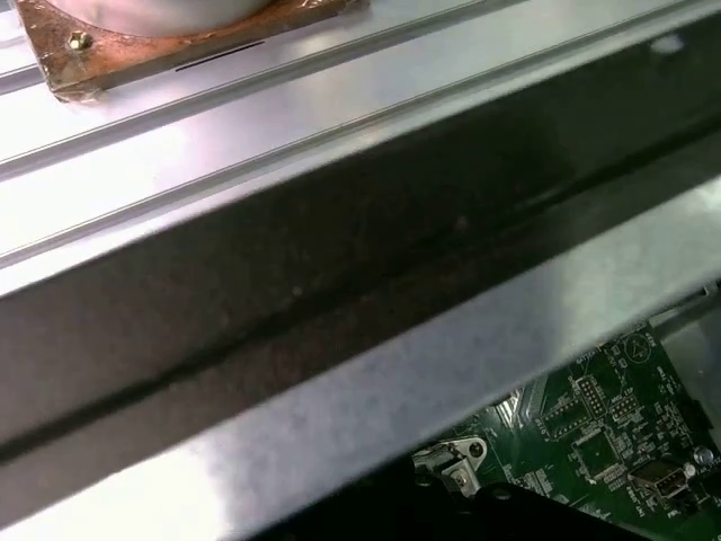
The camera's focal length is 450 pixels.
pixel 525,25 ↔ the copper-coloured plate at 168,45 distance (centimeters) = 18.4
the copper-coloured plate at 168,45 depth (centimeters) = 20.3
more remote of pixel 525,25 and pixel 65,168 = pixel 525,25
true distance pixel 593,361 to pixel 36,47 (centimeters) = 27.6
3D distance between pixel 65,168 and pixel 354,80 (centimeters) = 13.9
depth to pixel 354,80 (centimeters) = 22.1
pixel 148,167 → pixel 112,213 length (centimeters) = 2.6
